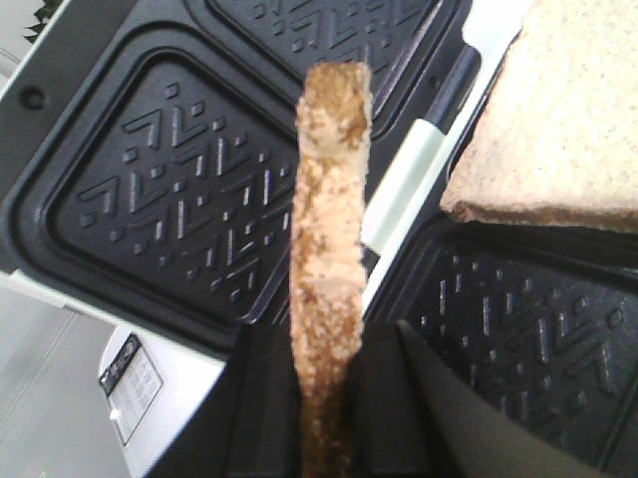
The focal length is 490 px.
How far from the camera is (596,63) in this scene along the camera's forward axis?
0.212 metres

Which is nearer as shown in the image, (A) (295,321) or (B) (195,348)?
(A) (295,321)

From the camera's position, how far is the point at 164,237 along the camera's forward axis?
0.225 meters

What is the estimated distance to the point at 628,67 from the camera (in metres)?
0.200

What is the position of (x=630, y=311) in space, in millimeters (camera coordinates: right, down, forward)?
(111, 30, 175)

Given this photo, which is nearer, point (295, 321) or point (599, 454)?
point (295, 321)

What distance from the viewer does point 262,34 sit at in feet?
0.760

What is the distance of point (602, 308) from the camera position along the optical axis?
0.182 m

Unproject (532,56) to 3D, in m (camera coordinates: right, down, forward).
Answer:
(0.105, -0.083, 0.241)

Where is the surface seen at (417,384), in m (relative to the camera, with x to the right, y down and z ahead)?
(0.019, 0.030, 0.093)

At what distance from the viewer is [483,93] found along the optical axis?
0.272 m

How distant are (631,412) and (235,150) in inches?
7.31

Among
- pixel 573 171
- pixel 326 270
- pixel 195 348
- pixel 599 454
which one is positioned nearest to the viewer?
pixel 326 270

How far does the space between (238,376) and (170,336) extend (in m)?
0.142

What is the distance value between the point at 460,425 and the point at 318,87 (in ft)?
0.226

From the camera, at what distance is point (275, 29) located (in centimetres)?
23.4

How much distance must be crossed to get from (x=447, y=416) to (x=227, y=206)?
0.568 feet

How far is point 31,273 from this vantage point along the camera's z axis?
0.199 metres

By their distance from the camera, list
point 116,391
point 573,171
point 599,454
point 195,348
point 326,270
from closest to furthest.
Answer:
1. point 326,270
2. point 599,454
3. point 573,171
4. point 195,348
5. point 116,391

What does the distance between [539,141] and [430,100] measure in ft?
0.257

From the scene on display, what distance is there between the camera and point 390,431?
0.084 meters

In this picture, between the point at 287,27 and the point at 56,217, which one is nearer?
the point at 56,217

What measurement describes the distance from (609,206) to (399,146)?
0.382ft
